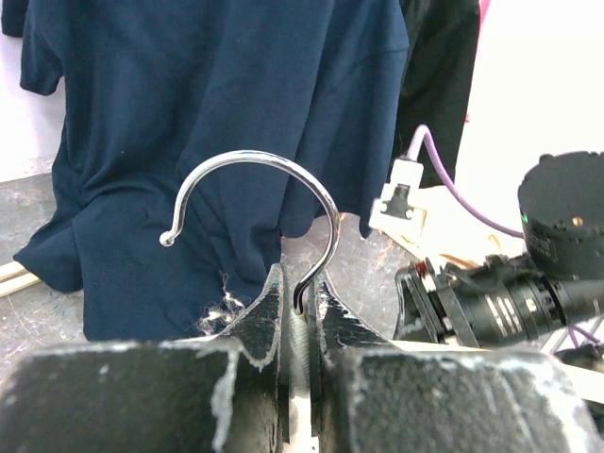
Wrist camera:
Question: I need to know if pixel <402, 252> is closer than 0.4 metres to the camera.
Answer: no

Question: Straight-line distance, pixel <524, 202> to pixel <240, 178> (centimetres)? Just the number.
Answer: 28.6

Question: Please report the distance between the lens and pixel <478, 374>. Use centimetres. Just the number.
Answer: 3.2

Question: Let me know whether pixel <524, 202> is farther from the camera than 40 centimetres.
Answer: no

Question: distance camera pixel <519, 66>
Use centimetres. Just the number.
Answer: 64.6

